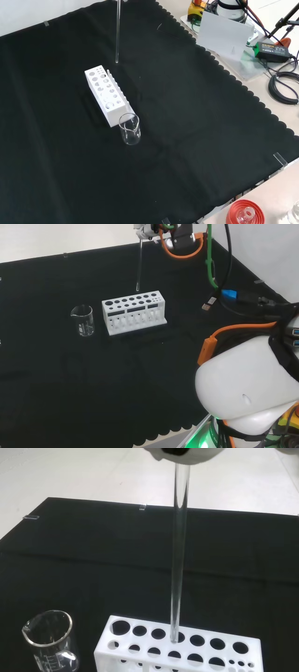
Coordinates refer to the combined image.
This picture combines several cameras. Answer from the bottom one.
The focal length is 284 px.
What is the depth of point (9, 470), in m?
1.25
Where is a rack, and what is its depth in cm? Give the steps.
Pixel: (177, 646)
Opposite edges: (97, 643), (260, 643)
Apparent size = 260 - 97 = 163 px
True size ≈ 23.5 cm
Distance = focal length × true size / apparent size = 284 × 23.5 / 163 = 40.9 cm
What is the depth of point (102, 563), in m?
0.70
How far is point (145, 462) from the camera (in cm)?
131.8
